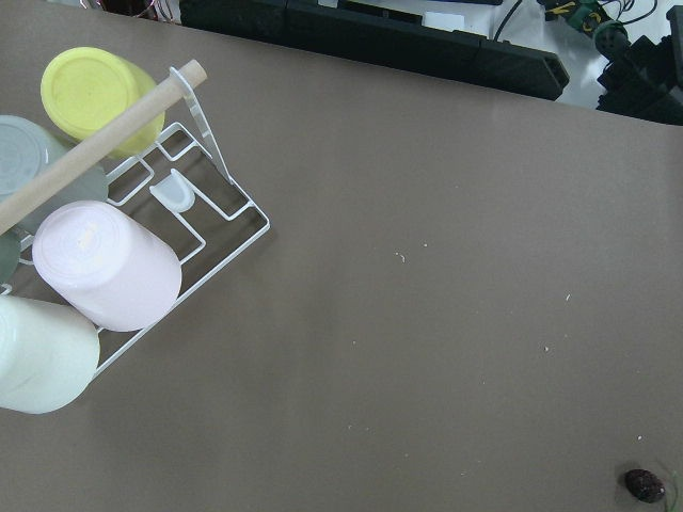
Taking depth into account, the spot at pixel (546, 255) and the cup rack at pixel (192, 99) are 35 cm apart.
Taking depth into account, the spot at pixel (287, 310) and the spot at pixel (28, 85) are 33 cm apart.
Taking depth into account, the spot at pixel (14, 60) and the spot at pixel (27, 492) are 39 cm apart.
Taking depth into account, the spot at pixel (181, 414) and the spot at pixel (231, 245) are 15 cm apart.
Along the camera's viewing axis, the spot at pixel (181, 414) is 43 cm out.
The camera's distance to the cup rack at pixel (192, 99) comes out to 31 cm.
